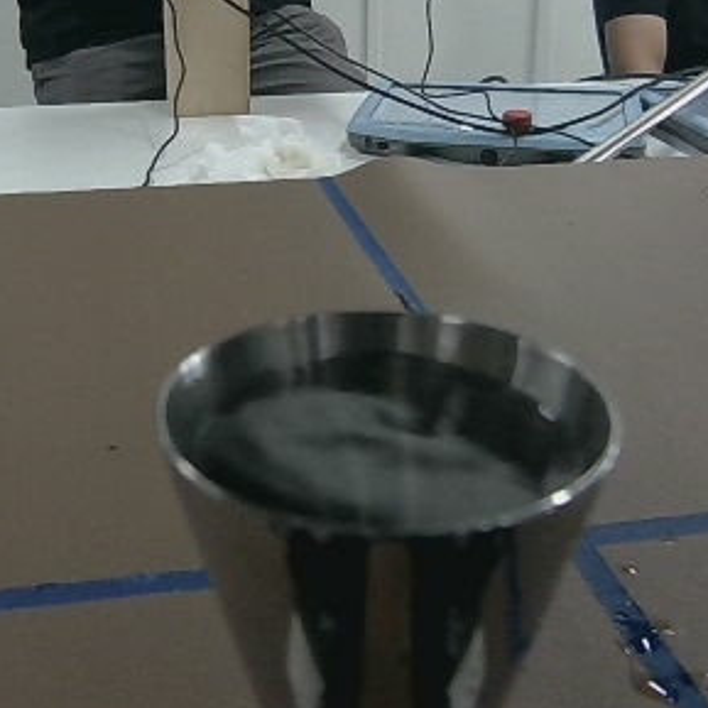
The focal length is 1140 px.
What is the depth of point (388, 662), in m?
0.112
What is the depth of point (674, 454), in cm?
41.3
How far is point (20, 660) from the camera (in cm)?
31.3
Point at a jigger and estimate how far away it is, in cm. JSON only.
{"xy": [388, 474], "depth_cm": 13.7}
